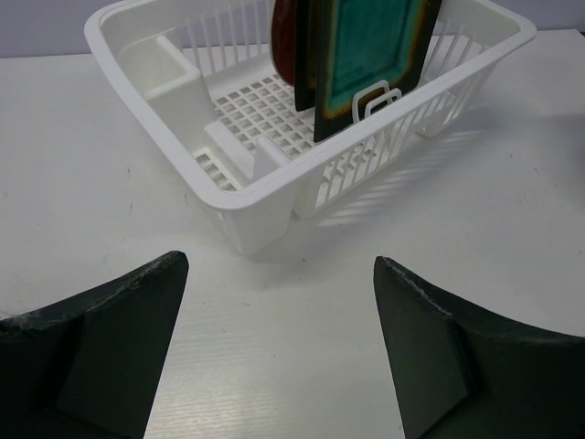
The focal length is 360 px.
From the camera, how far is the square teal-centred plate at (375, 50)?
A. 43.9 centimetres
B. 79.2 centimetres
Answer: A.
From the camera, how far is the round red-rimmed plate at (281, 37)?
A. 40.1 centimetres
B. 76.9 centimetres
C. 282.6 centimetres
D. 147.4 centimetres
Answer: A.
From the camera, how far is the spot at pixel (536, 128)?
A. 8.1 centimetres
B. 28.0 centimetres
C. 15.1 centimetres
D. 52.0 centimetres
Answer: D.
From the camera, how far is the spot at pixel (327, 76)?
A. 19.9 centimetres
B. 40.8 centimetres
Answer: B.
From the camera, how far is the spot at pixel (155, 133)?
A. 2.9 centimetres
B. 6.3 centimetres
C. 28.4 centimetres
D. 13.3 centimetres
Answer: C.
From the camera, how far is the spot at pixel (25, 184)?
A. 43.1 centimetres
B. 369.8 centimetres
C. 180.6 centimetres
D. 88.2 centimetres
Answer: A.
